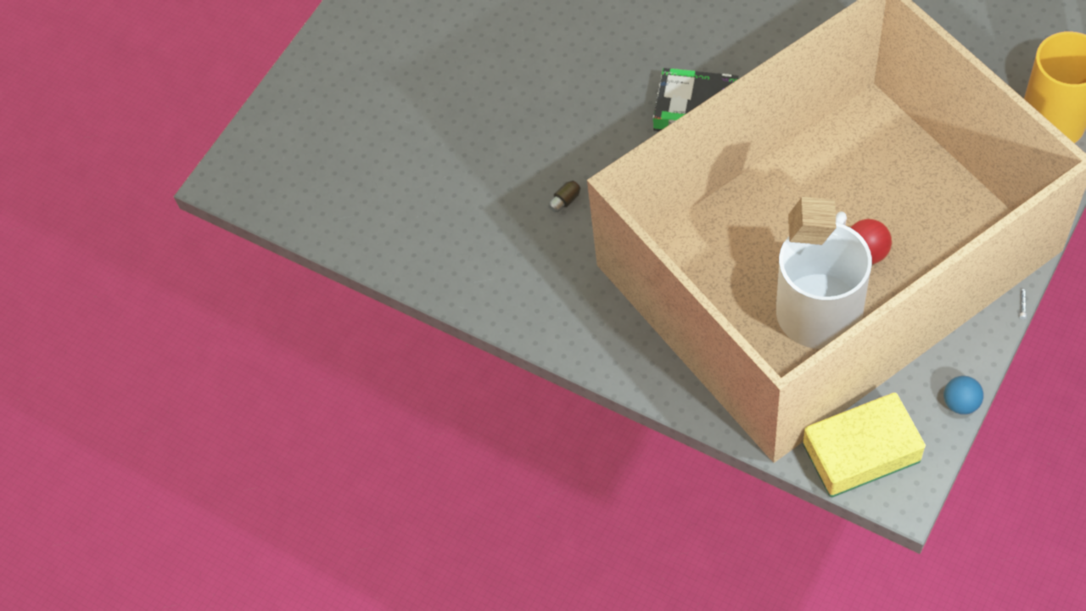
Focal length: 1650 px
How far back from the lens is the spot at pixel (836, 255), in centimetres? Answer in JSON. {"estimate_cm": 173}
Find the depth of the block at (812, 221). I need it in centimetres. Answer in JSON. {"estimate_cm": 164}
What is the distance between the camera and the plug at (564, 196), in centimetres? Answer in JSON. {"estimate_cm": 184}
